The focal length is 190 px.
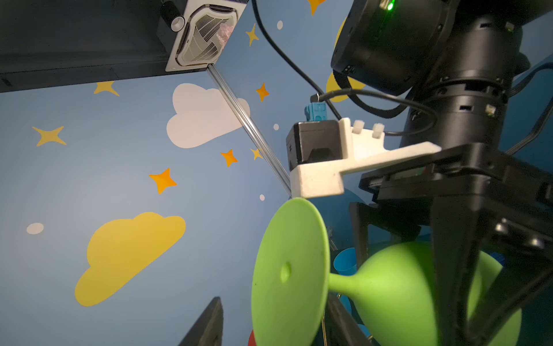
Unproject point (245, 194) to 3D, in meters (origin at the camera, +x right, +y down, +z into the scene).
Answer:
(-0.100, 0.011, 0.726)

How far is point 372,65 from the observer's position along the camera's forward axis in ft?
0.448

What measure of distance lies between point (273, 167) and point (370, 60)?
73.7 centimetres

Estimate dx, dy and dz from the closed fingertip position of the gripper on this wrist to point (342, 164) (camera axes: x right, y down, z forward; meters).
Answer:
(0.040, -0.065, 0.014)

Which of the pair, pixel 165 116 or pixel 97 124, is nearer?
pixel 97 124

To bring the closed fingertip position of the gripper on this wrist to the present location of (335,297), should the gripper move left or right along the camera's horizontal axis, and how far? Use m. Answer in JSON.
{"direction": "right", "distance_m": 0.029}

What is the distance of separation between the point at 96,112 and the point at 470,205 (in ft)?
2.297

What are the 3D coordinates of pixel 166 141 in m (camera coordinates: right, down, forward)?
(-0.323, -0.144, 0.589)

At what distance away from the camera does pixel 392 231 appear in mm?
172

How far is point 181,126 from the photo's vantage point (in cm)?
63.7

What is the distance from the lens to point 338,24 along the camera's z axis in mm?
552

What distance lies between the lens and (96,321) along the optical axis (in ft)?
1.253

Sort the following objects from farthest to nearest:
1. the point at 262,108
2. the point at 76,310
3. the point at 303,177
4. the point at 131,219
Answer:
the point at 262,108 > the point at 131,219 > the point at 76,310 > the point at 303,177

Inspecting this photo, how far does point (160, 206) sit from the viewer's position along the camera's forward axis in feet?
1.714

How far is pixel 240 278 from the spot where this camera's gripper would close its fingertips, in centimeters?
56.2

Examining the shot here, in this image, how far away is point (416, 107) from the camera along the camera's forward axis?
0.134m

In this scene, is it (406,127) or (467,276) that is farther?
(406,127)

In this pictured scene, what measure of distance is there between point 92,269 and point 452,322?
56.1 centimetres

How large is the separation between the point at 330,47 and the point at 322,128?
62.5 cm

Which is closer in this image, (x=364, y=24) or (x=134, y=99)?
(x=364, y=24)

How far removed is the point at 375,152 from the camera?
116 mm

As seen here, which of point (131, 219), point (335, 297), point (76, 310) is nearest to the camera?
point (335, 297)

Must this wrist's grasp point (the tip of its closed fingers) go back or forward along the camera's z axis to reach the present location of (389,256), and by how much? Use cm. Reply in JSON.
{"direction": "forward", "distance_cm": 3.2}

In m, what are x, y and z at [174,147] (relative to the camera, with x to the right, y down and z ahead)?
(-0.302, -0.129, 0.602)

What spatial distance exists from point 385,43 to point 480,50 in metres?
0.055

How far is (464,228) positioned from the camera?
0.093m

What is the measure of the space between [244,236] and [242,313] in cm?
21.5
